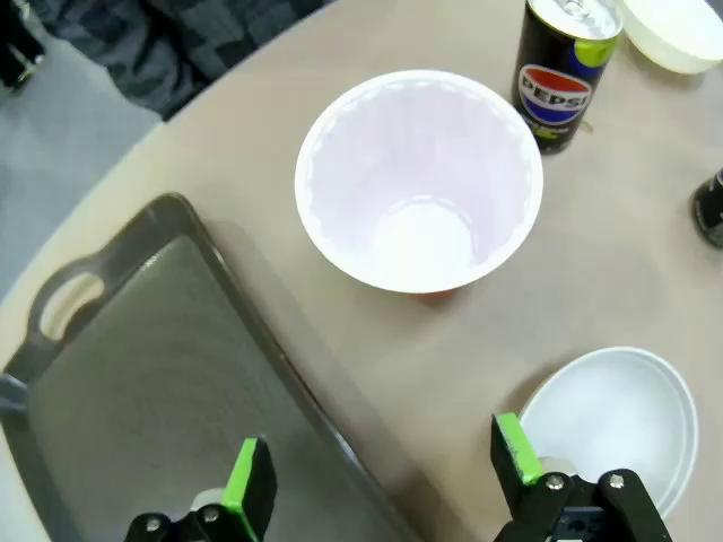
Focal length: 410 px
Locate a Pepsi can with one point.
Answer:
(x=565, y=73)
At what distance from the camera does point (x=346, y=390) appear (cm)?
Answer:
23.1
